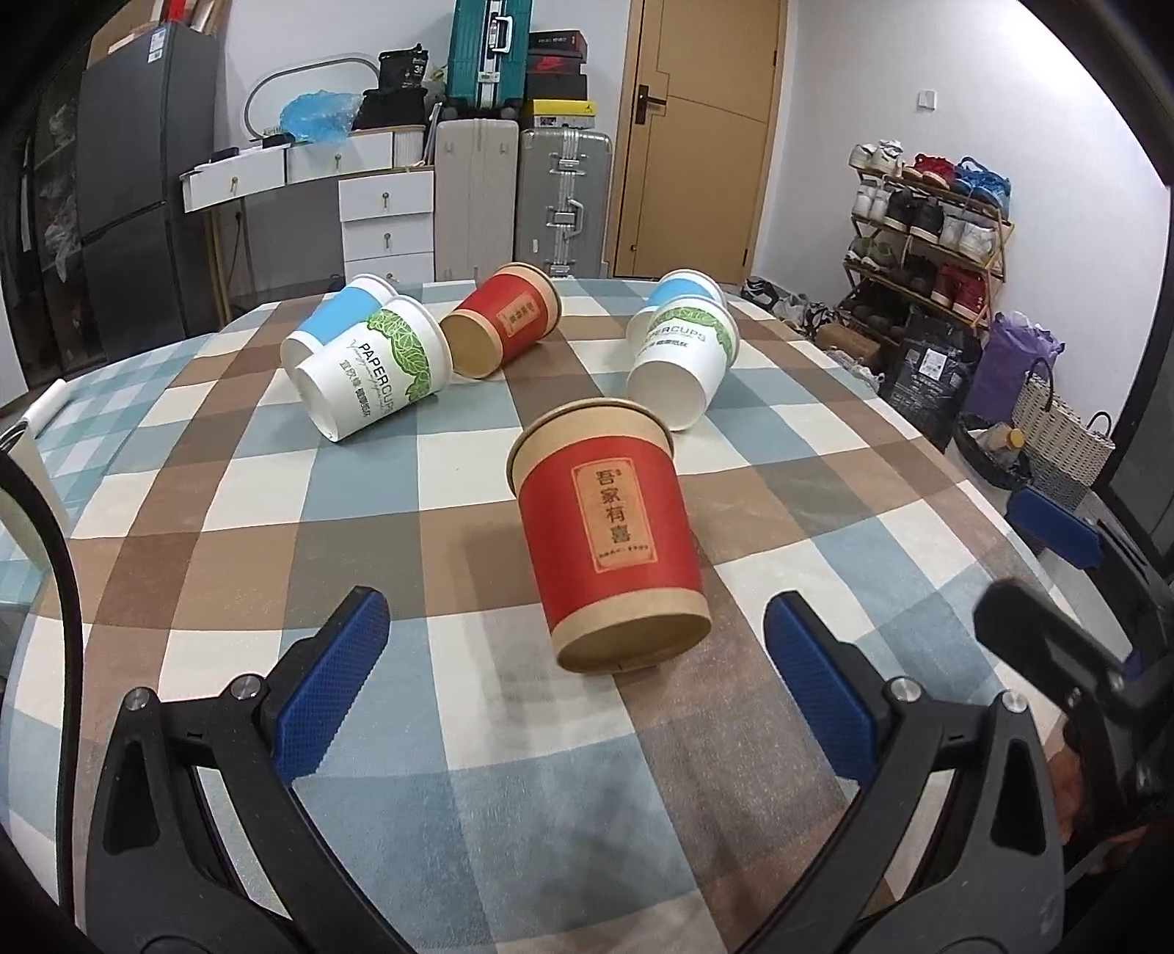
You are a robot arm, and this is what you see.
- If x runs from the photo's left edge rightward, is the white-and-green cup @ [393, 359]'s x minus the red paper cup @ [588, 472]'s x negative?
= yes
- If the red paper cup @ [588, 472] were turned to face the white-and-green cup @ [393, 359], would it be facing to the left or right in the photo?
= left
